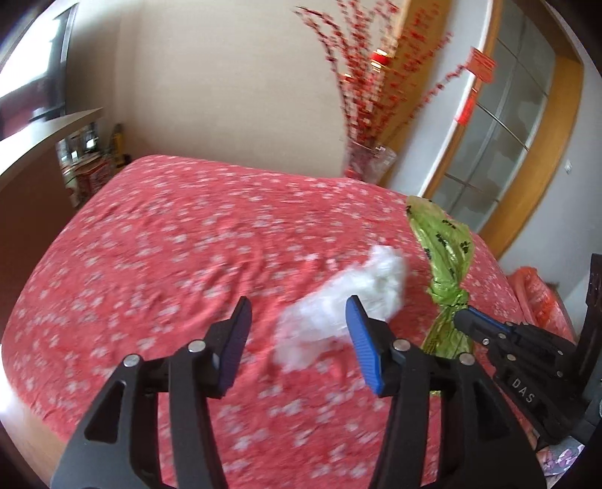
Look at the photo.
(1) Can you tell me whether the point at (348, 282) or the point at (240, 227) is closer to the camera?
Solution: The point at (348, 282).
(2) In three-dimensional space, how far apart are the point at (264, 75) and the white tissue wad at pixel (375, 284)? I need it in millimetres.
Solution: Roughly 762 mm.
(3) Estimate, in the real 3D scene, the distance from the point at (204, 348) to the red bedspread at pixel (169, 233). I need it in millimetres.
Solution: Roughly 175 mm.
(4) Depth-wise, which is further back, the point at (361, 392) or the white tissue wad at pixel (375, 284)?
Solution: The white tissue wad at pixel (375, 284).
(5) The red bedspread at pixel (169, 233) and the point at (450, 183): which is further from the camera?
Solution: The point at (450, 183).
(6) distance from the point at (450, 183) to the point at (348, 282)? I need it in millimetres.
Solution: Roughly 1447 mm.
